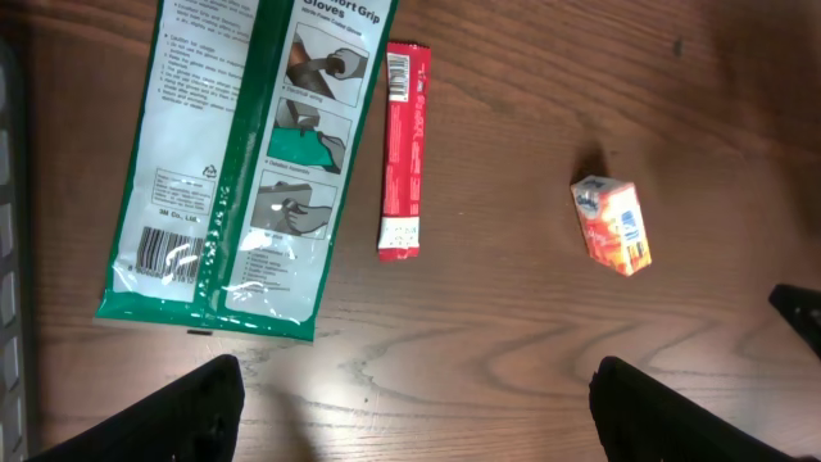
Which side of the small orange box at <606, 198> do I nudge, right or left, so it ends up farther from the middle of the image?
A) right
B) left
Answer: B
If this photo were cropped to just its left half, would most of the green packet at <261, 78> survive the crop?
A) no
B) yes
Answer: B
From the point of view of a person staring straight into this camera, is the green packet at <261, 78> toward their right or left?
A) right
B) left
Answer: A
